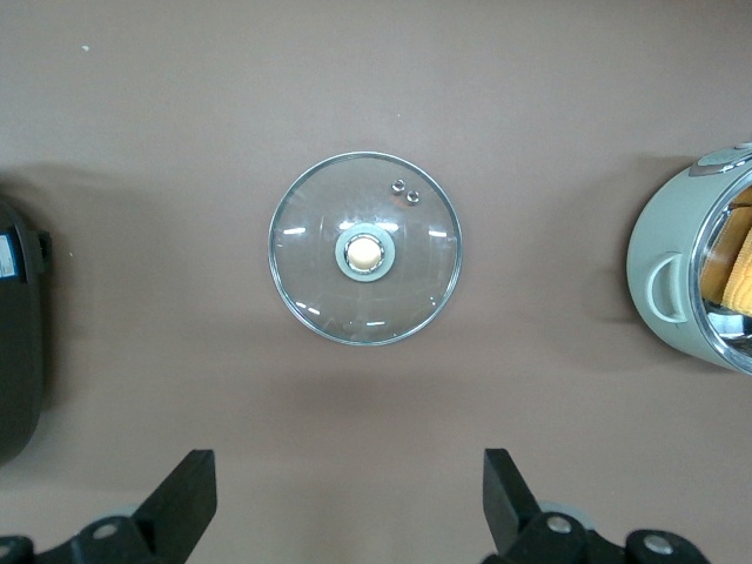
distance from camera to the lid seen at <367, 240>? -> Roughly 0.51 m.
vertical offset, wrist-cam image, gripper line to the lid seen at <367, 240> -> Approximately 0.08 m up.
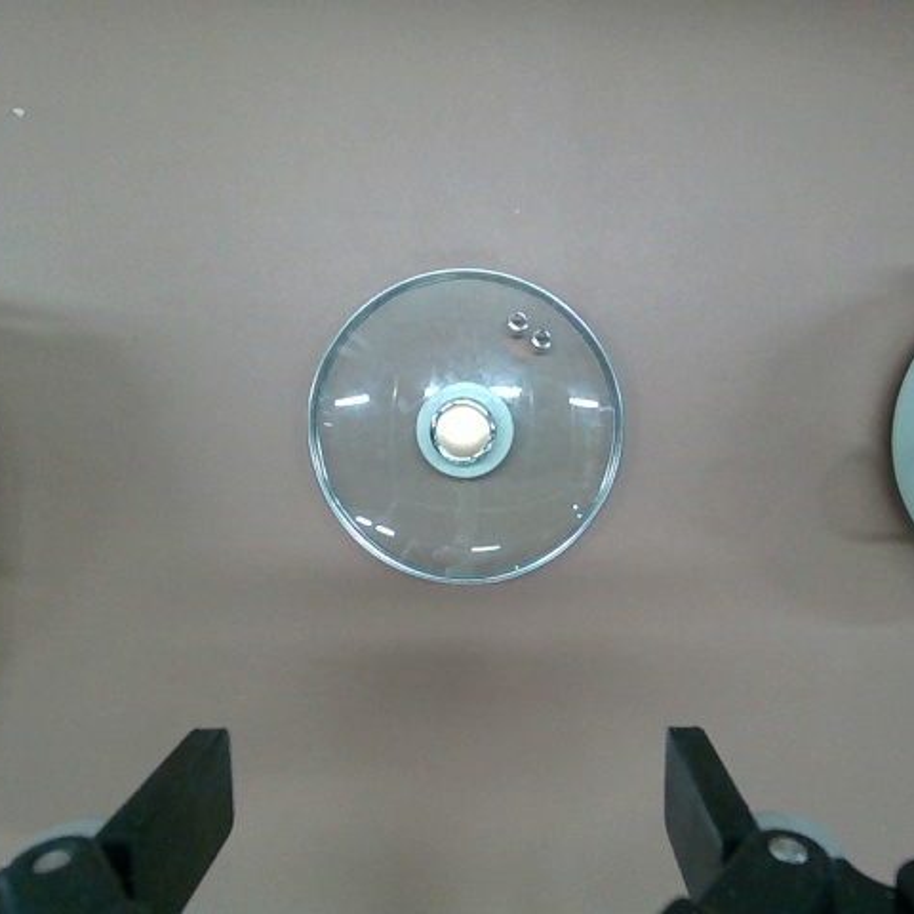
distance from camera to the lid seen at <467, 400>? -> Roughly 0.52 m.
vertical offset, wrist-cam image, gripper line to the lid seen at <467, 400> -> Approximately 0.08 m up.
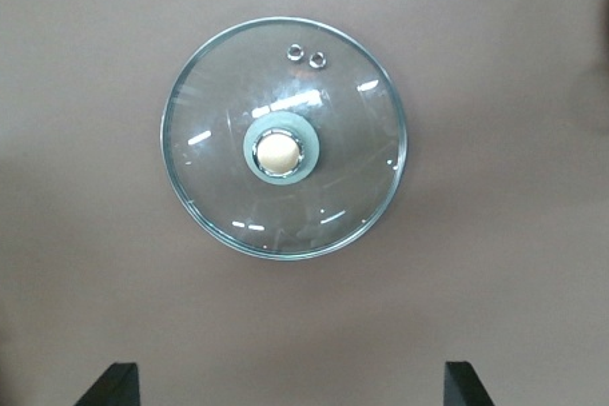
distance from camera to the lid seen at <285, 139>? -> Roughly 0.45 m.
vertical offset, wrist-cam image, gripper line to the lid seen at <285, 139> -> Approximately 0.07 m up.
